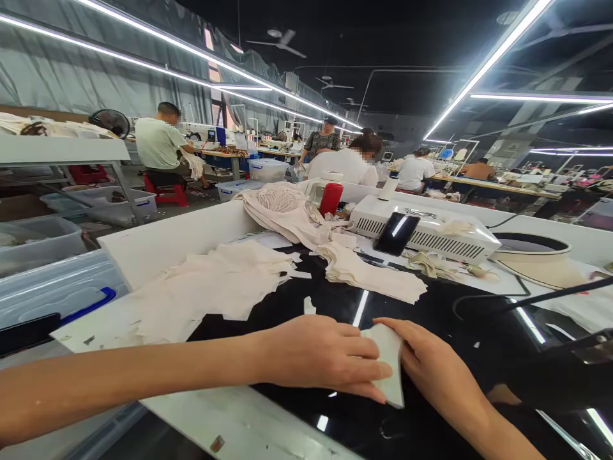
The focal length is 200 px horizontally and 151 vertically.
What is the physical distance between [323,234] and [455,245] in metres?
0.37

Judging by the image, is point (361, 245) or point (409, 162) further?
point (409, 162)

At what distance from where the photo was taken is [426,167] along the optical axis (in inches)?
111.77

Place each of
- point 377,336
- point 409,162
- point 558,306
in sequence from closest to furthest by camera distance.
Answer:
point 377,336, point 558,306, point 409,162

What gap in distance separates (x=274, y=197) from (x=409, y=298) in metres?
0.41

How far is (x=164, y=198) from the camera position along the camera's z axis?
2.07 metres

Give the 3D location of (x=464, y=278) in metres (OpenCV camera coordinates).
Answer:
(0.394, 0.160, 0.498)

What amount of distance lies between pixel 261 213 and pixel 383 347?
39.9cm

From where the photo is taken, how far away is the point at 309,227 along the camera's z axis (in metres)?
0.55

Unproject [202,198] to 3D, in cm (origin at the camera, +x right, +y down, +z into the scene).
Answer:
(-140.6, -56.3, 264.1)

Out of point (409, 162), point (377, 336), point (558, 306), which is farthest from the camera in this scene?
point (409, 162)

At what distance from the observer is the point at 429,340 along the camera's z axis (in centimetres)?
23.2

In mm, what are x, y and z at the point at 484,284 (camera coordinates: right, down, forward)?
(441, 179, 497)

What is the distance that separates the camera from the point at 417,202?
0.75 meters

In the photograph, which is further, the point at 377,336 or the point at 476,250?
the point at 476,250

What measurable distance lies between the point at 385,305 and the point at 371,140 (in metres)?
1.21

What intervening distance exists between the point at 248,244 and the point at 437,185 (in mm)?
3925

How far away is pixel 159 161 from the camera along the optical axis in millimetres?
1923

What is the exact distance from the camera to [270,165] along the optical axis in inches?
100.01

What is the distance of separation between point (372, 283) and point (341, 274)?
0.239 ft

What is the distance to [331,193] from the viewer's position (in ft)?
2.28

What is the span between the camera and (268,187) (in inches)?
20.04
